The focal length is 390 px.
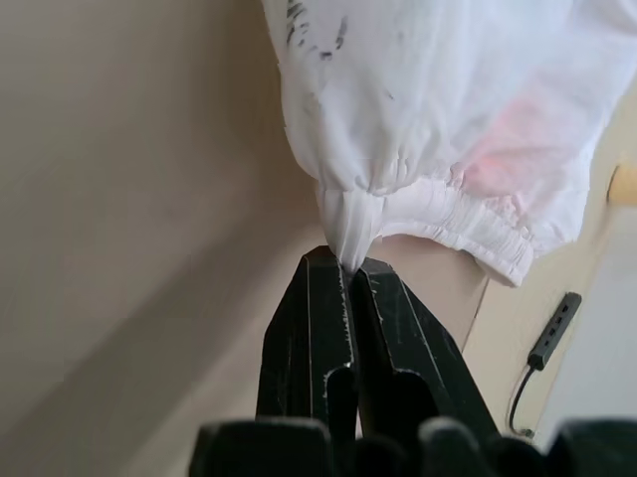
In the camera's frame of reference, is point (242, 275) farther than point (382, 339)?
Yes

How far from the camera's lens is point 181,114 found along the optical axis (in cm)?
8.1

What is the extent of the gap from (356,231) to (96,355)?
0.212 ft

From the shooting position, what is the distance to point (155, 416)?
104mm

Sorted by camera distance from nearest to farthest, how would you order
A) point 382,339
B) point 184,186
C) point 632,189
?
point 382,339 < point 184,186 < point 632,189

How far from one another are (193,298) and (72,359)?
29mm

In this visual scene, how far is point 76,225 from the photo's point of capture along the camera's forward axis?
7.6cm

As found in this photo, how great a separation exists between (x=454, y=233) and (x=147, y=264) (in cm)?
10.7

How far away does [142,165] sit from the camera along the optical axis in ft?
0.262

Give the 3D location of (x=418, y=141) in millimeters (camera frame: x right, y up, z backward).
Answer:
(21, 19, -78)

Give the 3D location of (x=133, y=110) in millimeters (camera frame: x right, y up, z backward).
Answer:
(-34, 24, -75)

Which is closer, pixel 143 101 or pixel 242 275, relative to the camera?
pixel 143 101

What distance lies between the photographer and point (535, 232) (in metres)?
0.167

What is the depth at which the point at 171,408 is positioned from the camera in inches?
4.19

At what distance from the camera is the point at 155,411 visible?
0.339 ft

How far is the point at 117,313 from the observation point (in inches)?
3.48

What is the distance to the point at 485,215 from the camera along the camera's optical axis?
148 mm

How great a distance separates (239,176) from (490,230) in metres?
0.107

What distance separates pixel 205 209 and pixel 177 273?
17 millimetres

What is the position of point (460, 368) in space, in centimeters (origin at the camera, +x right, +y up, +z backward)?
(2.3, -2.1, -6.1)

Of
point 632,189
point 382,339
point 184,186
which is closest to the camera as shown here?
point 382,339

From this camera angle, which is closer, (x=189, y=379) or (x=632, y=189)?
(x=189, y=379)
